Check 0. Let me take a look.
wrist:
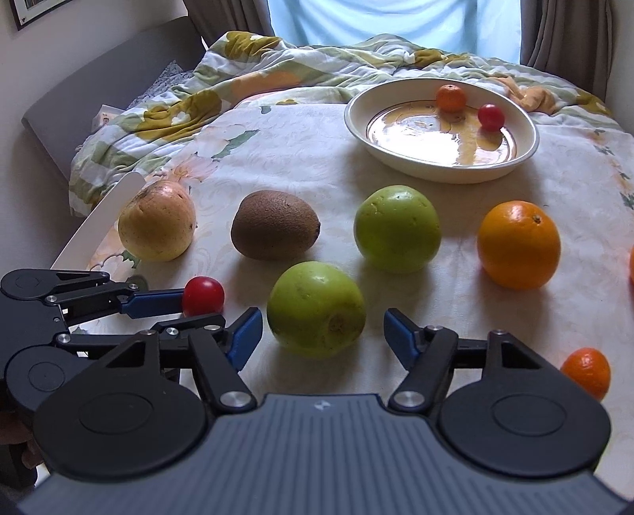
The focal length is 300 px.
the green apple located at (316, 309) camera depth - 0.12 m
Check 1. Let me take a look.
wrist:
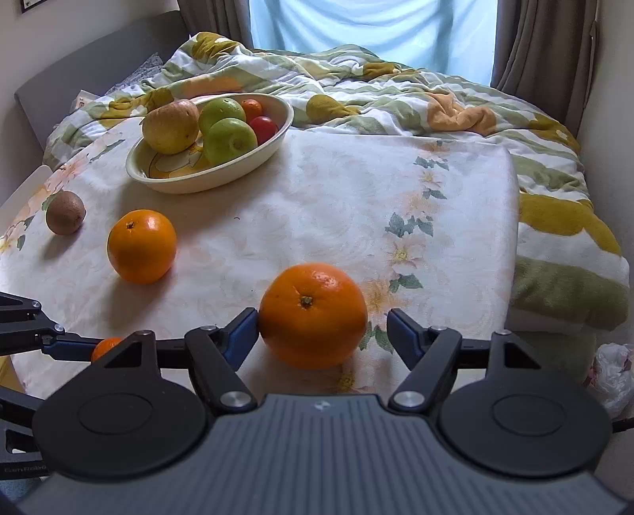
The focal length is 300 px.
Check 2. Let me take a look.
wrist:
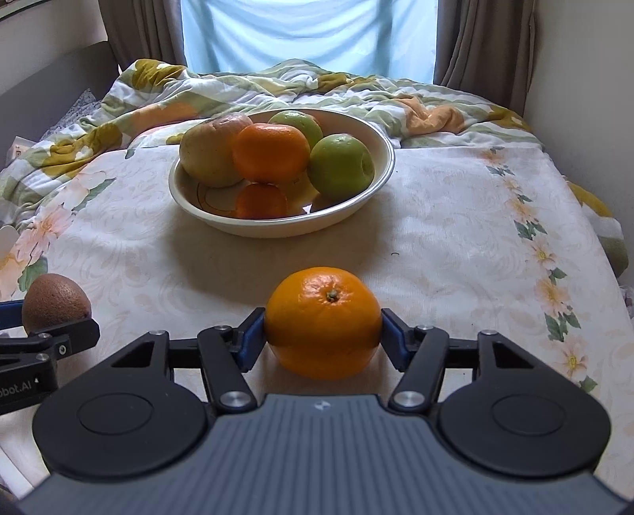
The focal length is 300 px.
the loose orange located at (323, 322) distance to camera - 0.11 m
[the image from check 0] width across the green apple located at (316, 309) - 0.04 m
